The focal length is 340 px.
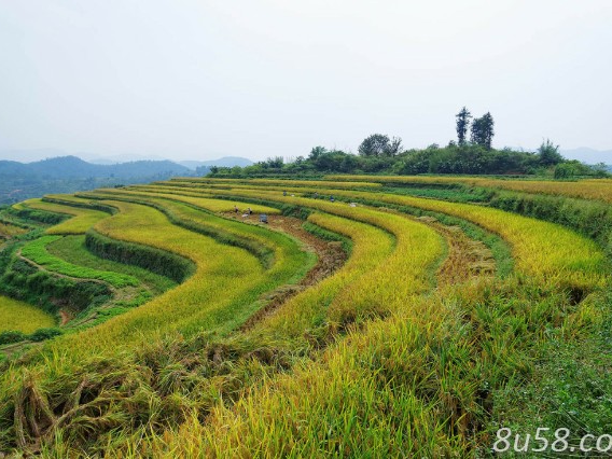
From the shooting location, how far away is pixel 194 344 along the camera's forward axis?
4312 millimetres

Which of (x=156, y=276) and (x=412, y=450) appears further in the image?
(x=156, y=276)

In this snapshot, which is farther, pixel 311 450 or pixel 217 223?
pixel 217 223

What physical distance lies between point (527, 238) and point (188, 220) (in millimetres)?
17138

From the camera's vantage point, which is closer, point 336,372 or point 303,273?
point 336,372

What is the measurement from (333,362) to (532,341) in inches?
84.7

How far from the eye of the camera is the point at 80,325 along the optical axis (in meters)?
9.30

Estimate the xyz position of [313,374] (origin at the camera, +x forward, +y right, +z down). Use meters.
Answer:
(2.90, 0.06, 1.25)

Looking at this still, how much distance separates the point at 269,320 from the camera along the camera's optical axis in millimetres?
6395

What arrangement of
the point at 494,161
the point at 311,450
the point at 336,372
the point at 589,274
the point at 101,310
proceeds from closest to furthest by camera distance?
the point at 311,450
the point at 336,372
the point at 589,274
the point at 101,310
the point at 494,161

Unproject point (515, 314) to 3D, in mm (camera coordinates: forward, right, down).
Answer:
(4248, 2620, 1060)

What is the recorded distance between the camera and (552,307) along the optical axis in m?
4.20

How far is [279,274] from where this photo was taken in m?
10.4

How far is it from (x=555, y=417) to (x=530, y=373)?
3.07 feet

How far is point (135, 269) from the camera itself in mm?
14926

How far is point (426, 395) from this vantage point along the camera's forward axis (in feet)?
9.37

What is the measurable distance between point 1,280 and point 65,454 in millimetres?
16621

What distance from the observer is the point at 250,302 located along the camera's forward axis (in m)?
8.34

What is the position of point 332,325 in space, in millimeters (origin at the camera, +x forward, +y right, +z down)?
(5430, 421, 1559)

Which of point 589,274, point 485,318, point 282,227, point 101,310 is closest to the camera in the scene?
point 485,318

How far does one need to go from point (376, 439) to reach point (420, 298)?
319 centimetres

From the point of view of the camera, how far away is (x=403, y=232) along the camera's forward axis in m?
12.5

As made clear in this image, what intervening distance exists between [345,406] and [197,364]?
219cm
